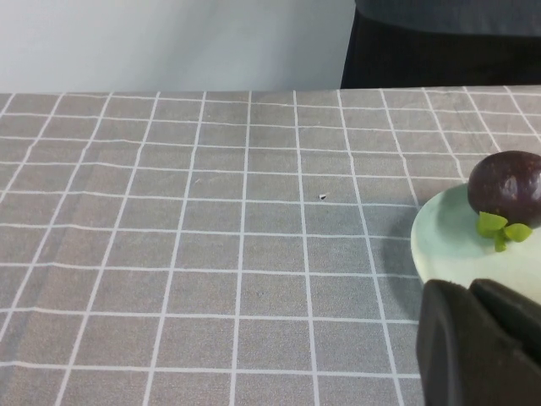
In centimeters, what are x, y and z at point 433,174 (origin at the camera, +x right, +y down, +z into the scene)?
(15.2, -3.7, 47.3)

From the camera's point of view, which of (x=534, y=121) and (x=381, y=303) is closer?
(x=381, y=303)

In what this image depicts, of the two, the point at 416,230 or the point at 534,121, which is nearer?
the point at 416,230

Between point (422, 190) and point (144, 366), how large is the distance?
277 millimetres

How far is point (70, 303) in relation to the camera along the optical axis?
1.143 feet

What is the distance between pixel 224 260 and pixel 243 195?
7.9 centimetres

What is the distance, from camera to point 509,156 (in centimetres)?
38.5

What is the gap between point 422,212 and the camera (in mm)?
412

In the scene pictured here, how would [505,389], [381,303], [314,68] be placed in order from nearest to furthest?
[505,389]
[381,303]
[314,68]

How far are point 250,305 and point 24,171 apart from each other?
0.250 m

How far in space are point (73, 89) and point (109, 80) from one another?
0.195 feet

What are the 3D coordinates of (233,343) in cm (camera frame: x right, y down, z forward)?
(-2.2, 8.3, 32.8)

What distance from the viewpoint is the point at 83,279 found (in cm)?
36.5

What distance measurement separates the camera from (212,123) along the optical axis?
526 mm

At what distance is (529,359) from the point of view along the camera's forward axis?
7.6cm

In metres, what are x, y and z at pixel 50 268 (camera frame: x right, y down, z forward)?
(-0.156, 0.039, 0.371)

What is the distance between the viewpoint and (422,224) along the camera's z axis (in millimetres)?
406

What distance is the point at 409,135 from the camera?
20.54 inches

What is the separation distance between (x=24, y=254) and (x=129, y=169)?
0.395 ft

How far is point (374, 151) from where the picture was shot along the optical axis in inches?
19.62

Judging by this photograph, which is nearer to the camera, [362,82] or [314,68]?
[362,82]

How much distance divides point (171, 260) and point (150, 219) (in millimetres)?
50

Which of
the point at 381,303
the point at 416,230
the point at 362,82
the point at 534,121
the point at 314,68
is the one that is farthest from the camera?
the point at 314,68
